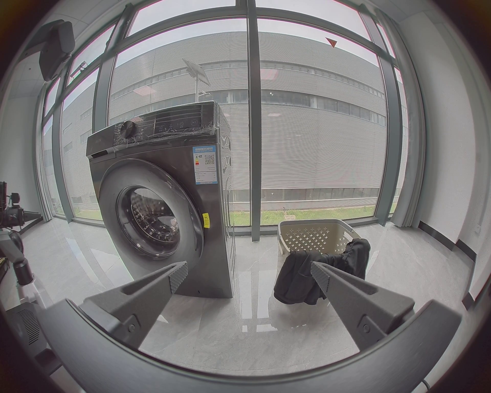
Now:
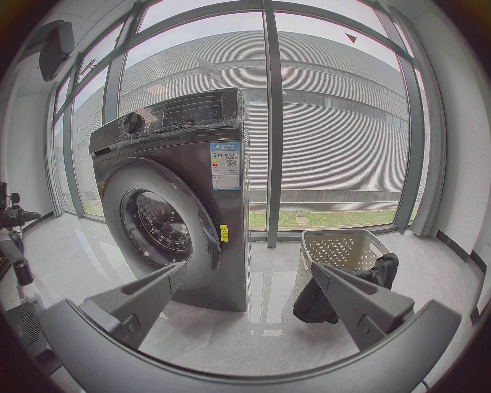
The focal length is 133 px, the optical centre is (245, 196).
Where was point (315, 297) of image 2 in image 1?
[290, 277]
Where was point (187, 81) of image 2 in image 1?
[174, 85]
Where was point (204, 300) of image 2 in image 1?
[193, 288]
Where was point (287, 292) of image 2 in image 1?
[269, 280]
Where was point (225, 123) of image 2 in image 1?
[204, 130]
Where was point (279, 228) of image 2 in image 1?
[262, 223]
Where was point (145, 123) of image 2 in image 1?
[139, 130]
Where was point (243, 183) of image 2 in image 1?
[220, 178]
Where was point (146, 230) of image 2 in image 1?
[138, 223]
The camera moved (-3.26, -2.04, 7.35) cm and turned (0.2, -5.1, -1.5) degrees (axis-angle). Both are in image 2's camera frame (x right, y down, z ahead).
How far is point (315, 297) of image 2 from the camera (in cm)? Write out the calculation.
In image 1: (290, 277)
Lens distortion: too large to triangulate
Estimated depth ≈ 33.9 cm
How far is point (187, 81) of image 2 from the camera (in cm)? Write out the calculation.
In image 1: (174, 85)
Lens distortion: too large to triangulate
Estimated depth ≈ 74.0 cm
